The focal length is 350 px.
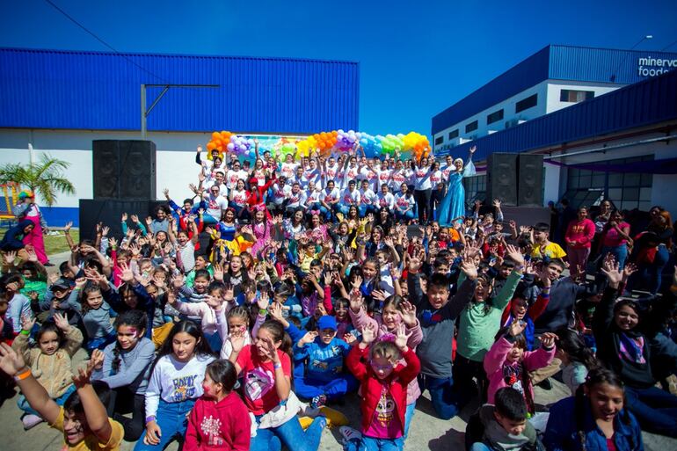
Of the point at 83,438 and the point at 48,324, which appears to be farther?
the point at 48,324

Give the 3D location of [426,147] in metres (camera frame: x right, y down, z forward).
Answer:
(3.40, -3.01, 13.35)

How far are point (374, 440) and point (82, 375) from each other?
192 centimetres

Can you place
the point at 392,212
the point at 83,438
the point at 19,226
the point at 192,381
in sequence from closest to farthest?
the point at 83,438
the point at 192,381
the point at 19,226
the point at 392,212

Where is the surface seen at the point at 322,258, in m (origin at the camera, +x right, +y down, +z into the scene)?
(-0.27, 0.54, 5.72)

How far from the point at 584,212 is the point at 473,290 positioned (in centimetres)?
484

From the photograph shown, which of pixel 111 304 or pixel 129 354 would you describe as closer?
pixel 129 354

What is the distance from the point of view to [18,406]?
9.75ft

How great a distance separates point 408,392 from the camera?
2828mm

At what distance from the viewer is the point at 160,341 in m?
3.58

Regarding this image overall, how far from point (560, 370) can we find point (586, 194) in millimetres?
13788

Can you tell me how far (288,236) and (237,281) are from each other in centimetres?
249

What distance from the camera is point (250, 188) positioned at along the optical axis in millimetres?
8836

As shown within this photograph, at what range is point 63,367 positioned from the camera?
10.0 ft

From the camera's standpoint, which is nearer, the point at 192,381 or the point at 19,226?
the point at 192,381

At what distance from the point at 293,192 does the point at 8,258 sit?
17.7ft

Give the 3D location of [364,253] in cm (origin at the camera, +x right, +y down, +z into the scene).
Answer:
(45, 49, 600)

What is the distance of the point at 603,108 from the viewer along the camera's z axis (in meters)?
12.6

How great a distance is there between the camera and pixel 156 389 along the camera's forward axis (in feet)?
8.57

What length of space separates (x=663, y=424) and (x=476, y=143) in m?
20.7

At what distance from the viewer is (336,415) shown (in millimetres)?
2986

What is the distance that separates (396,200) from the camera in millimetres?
9055

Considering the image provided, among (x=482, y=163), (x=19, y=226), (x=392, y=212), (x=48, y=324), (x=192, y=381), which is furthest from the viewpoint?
(x=482, y=163)
